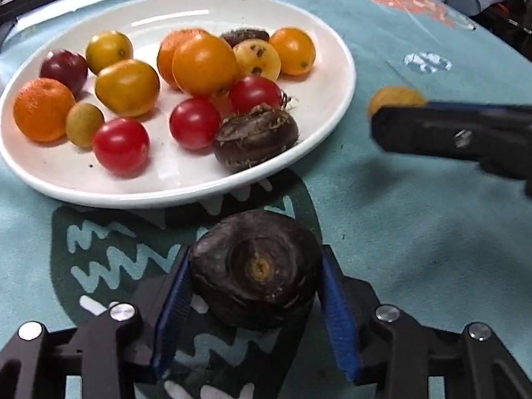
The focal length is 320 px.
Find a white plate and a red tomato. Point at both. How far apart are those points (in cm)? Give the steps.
White plate: pixel (64, 171), depth ≈ 16.3 cm
Red tomato: pixel (194, 120), depth ≈ 16.4 cm
Difference in the image plane ≈ 8.3 cm
Depth difference = 16.4 - 16.3 = 0.1 cm
Straight-line distance = √(difference in the image plane² + depth difference²) = √(8.3² + 0.1²) = 8.3 cm
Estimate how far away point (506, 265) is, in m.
0.13
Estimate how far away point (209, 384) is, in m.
0.11
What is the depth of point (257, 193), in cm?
16.8
